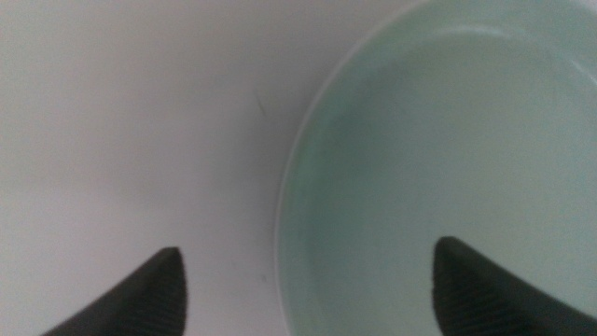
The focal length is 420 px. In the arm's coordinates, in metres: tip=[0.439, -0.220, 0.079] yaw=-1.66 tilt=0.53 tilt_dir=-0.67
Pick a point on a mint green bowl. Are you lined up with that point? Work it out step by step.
Mint green bowl: pixel (446, 147)
Spot straight below the gripper: (279, 253)
Offset right in the image ≈ 0.073 m
Offset up in the image ≈ 0.038 m
Image right, in the arm's axes = (cos(yaw), sin(yaw)) = (cos(-1.66), sin(-1.66)) = (-0.089, -0.996)
Image up, in the arm's axes = (-sin(yaw), cos(yaw)) = (0.996, -0.089)
Move = offset right × image right + offset up × image up = 0.073 × (-0.089, -0.996) + 0.038 × (0.996, -0.089) = (0.031, -0.076) m
Goal = tip + move = (0.439, -0.220) + (0.031, -0.076) = (0.470, -0.296) m
Length of the move = √(0.031² + (-0.076)²) = 0.082 m
Lined up (within 0.02 m)? 0.082 ≥ 0.02, so no
